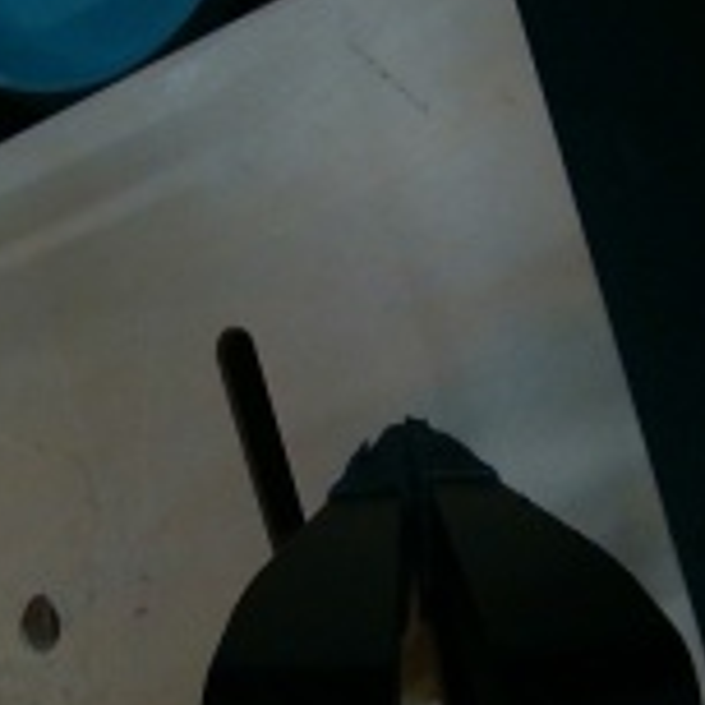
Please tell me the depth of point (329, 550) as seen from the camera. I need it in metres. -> 0.096
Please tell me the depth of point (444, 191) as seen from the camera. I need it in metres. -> 0.138
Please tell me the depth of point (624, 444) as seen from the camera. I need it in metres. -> 0.136
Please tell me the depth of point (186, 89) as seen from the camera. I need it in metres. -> 0.141
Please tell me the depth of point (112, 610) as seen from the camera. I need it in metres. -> 0.140
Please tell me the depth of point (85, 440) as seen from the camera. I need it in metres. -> 0.141
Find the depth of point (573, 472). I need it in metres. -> 0.136
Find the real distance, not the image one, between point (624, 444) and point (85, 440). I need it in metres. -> 0.104
